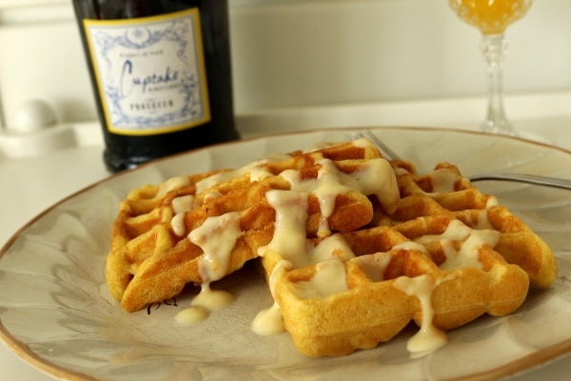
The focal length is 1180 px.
Depth estimate for pixel 33,310, please. [mm] -> 638
Is the distance from the camera to the glass stem @ 495,85 smaller than the distance from the camera to pixel 336,290? -> no
depth from camera for the bottle label @ 150,72
[mm] -> 819
How far off is pixel 248,101 from whoever took this picture in mm? -> 960
depth from camera for pixel 266,69
[mm] -> 946
Estimate, in the real 3D scene, the distance from the bottle label @ 150,72 to the glass stem @ 495,85. [mm] -> 250
